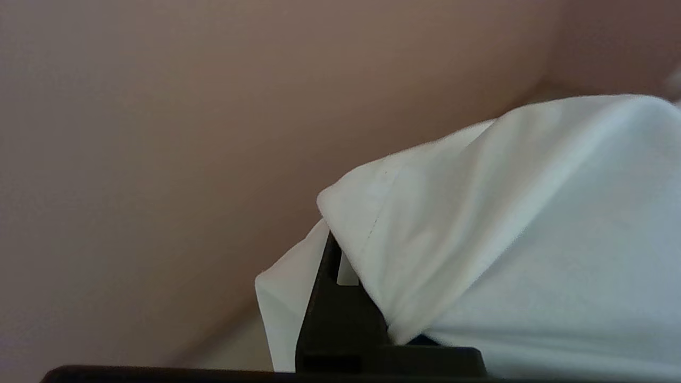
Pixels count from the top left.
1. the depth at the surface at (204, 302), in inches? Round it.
The depth is 31 inches.
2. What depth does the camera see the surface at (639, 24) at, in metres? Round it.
Roughly 1.78 metres from the viewpoint.
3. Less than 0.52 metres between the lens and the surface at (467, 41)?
No
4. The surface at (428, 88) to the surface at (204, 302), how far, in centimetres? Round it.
approx 90 centimetres
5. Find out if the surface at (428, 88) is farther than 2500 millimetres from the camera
No
